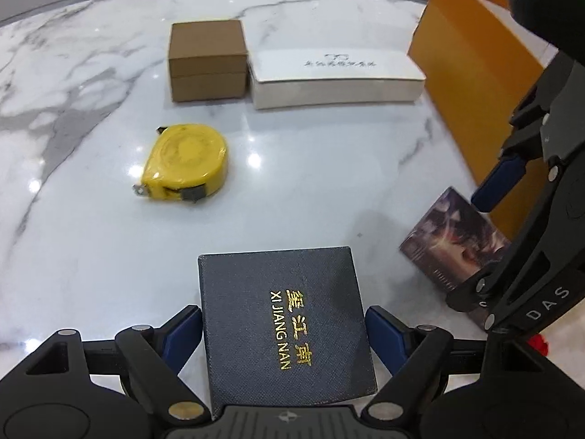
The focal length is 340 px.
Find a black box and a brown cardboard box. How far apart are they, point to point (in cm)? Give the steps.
Black box: at (284, 332), depth ~ 12.3 cm
Brown cardboard box: at (206, 57), depth ~ 20.1 cm
Gap in the image plane ~ 16.4 cm
Depth gap = 20.1 - 12.3 = 7.8 cm
Distance = sqrt(gap in the image plane**2 + depth gap**2) = sqrt(16.4**2 + 7.8**2) = 18.2 cm
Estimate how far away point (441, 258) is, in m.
0.178
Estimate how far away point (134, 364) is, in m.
0.076
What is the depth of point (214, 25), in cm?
22.0
